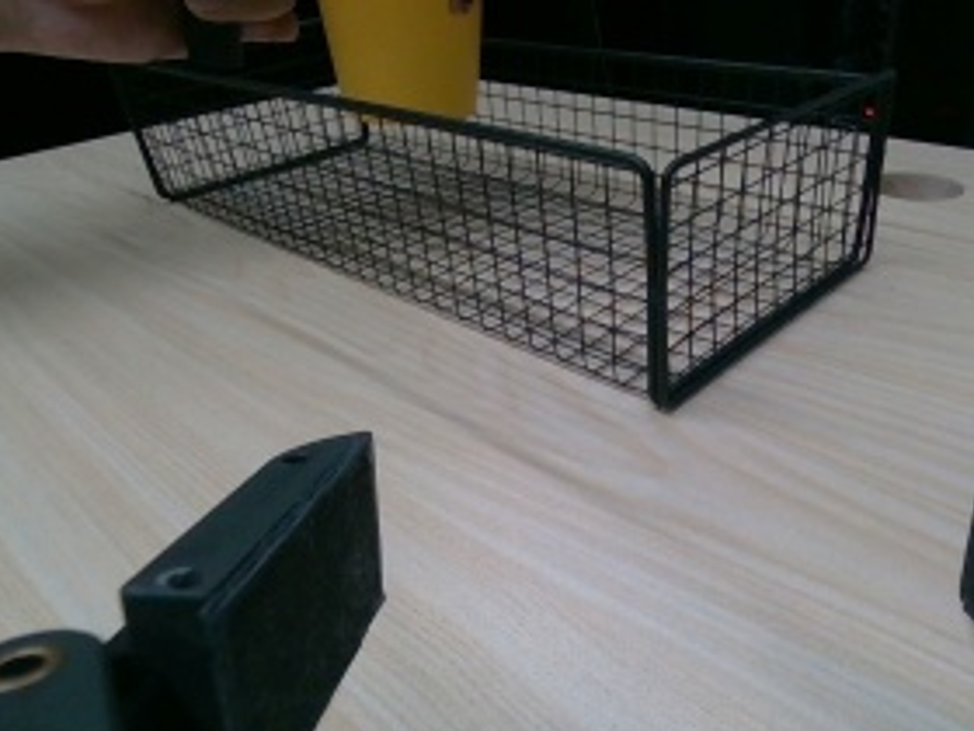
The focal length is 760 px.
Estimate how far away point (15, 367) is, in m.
0.29
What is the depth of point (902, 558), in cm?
18.6
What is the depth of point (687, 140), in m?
0.49
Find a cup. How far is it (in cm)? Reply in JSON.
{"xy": [401, 53], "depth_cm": 31.3}
